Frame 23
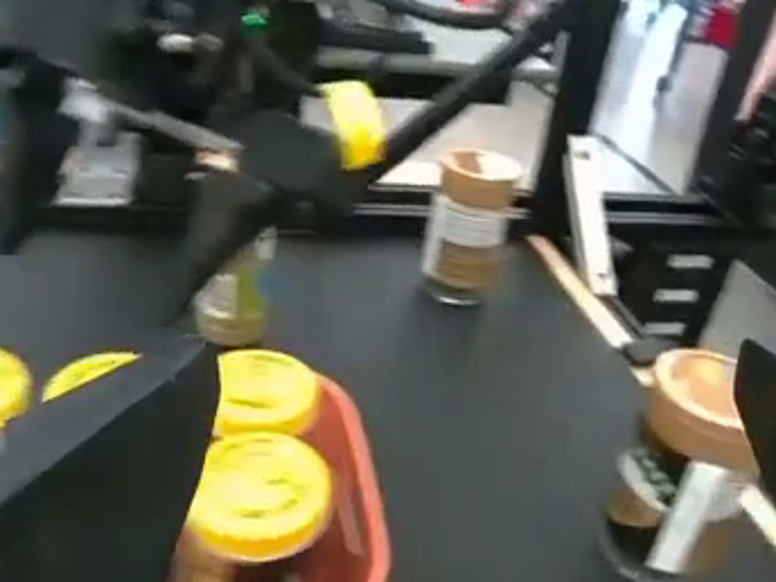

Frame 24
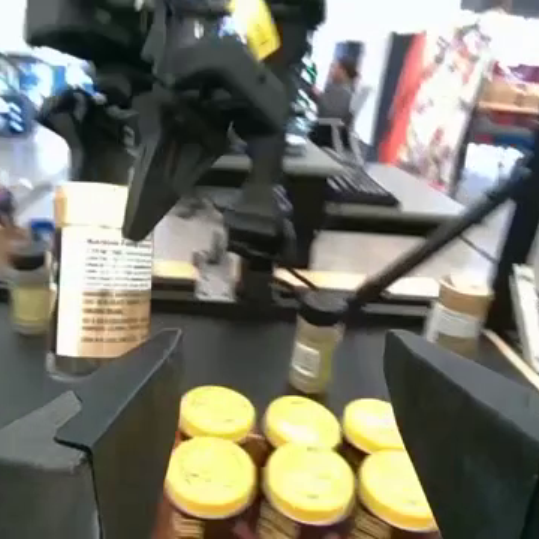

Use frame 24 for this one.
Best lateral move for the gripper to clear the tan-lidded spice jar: left.
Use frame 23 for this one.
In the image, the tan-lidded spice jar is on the right.
